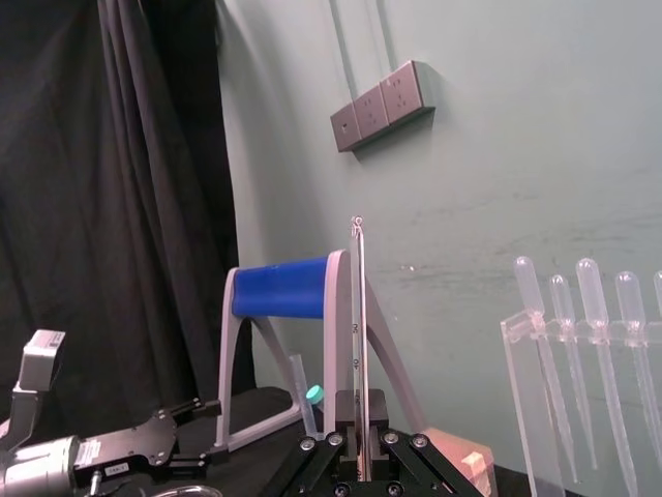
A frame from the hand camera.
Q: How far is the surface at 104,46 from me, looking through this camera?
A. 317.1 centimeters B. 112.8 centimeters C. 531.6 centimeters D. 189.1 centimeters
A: B. 112.8 centimeters
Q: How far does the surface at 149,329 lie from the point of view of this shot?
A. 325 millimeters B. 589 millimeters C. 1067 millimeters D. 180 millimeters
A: C. 1067 millimeters
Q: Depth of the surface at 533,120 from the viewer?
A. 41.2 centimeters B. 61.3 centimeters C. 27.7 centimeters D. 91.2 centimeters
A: B. 61.3 centimeters
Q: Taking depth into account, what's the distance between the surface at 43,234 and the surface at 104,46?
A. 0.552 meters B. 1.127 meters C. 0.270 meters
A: A. 0.552 meters
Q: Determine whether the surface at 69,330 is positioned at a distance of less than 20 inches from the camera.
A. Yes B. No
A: B. No
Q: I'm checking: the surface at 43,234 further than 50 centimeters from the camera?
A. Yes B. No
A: A. Yes
